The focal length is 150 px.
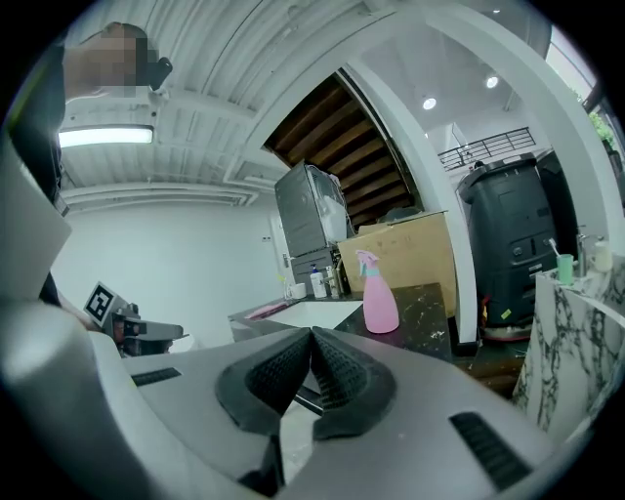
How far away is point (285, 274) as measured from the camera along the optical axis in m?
3.06

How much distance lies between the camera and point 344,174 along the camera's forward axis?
201.7 cm

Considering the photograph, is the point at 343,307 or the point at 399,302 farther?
the point at 343,307

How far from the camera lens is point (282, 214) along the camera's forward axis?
1460 mm

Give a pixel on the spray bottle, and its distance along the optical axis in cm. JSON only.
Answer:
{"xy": [377, 292], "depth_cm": 32.1}

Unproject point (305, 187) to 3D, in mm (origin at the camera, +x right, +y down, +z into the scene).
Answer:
(-64, -574, 1232)

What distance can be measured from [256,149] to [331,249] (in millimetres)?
1618

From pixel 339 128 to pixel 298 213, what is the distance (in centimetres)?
122.9

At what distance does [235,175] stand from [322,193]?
171.2 centimetres

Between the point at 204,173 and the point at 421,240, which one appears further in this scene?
the point at 204,173

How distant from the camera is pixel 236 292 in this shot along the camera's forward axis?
2.33m

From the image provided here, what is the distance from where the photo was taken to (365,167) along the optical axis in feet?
6.11

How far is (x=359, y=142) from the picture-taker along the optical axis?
156.1cm

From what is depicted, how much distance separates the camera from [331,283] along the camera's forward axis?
0.79 metres

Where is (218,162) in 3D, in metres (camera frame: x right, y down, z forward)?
(-1.426, -1.375, 1.807)

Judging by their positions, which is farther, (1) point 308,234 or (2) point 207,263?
(2) point 207,263

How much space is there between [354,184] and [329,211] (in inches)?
46.07

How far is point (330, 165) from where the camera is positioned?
1.96 meters
